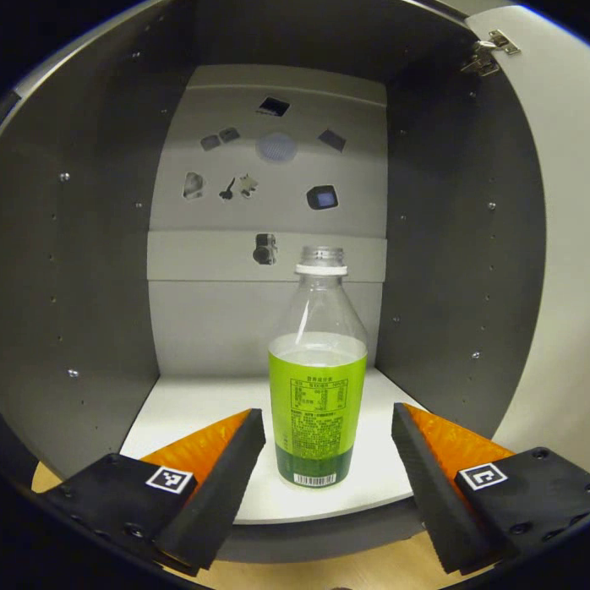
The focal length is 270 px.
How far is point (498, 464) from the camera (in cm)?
6.3
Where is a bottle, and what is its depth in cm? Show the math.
Pixel: (317, 350)
Opposite edges: (269, 367), (365, 367)
Apparent size = 365 - 269 = 96 px
Physical size: about 5.5 cm
Depth = focal length * physical size / apparent size = 270 * 5.5 / 96 = 15.5 cm
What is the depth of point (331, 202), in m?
0.375
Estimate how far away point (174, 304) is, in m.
0.330
